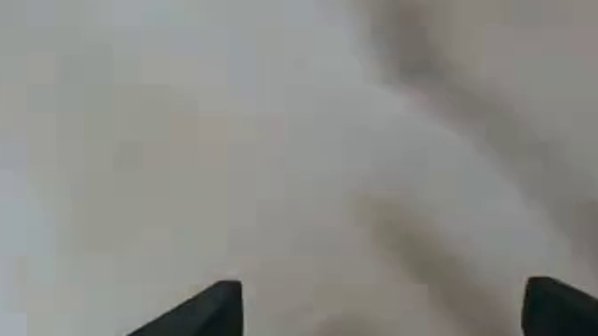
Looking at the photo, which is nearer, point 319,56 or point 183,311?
point 183,311

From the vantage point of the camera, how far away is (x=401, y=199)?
5.45 inches

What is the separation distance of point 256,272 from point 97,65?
0.069 meters

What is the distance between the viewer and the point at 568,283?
129mm

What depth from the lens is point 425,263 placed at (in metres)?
0.137

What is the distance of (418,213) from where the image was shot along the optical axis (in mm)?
138

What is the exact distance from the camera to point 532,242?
0.131 metres

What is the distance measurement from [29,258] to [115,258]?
25 millimetres

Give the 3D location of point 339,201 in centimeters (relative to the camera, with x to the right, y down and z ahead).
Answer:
(1.0, 0.8, 14.2)

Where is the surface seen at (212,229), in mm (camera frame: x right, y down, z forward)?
(-22, 16, 149)

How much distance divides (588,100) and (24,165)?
145 mm

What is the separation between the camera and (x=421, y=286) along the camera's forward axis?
137mm

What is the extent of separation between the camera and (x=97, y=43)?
15.8 centimetres

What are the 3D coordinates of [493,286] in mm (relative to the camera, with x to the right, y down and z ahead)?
(46, 28, 133)

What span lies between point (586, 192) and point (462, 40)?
4.6 centimetres

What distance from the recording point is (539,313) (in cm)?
9.7

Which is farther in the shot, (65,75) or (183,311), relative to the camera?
(65,75)

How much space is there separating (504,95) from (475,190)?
0.023 metres

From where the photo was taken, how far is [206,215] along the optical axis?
149 millimetres

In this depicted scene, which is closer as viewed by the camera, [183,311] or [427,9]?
[183,311]

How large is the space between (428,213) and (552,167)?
31mm
